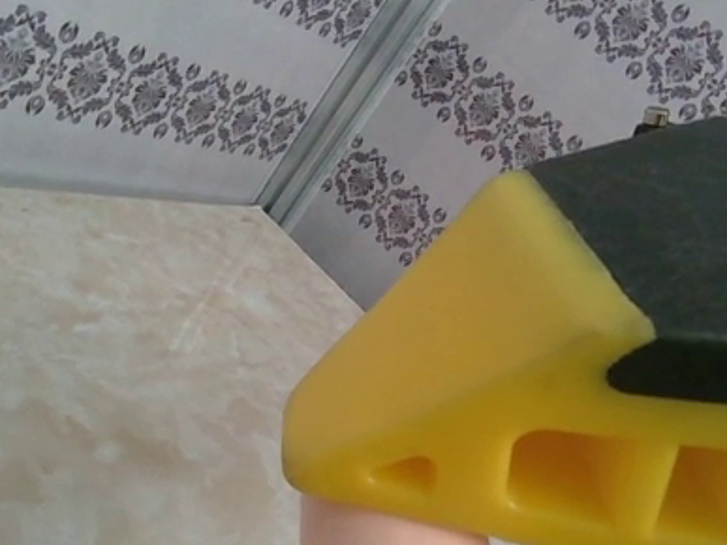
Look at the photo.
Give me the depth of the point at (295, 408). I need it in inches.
3 inches
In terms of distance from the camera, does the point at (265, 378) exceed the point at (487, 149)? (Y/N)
N
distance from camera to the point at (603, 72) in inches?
26 inches
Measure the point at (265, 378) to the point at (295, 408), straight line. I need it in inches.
17 inches
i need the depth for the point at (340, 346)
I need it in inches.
3 inches
